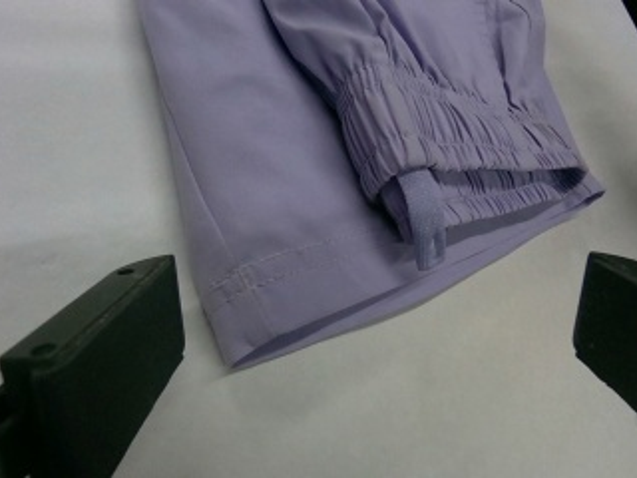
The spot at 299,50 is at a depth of 6 inches.
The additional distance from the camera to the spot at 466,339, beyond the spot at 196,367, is 2 inches.
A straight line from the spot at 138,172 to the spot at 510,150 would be 5 inches long.
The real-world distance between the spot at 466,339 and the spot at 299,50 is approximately 5 inches.
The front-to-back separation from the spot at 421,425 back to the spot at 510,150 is 1 inch.
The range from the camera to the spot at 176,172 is 5 inches.
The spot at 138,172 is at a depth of 5 inches.
